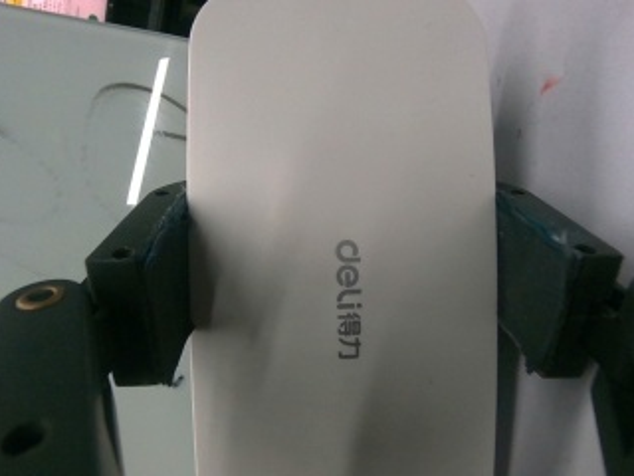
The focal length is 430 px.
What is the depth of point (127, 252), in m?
0.073
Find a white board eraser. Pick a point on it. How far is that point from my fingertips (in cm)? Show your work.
Where the fingertips would meet: at (332, 219), depth ~ 10.8 cm
White board eraser: at (339, 153), depth ~ 9.0 cm
Forward = object depth - fingertip depth = 9.0 - 10.8 = -1.8 cm
Right of the fingertips ~ 0.1 cm
Down from the fingertips ~ -1.3 cm
Distance = sqrt(forward**2 + right**2 + down**2) = sqrt((-1.8)**2 + 0.1**2 + (-1.3)**2) = 2.2 cm
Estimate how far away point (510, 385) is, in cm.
10.0
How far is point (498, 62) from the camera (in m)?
0.122
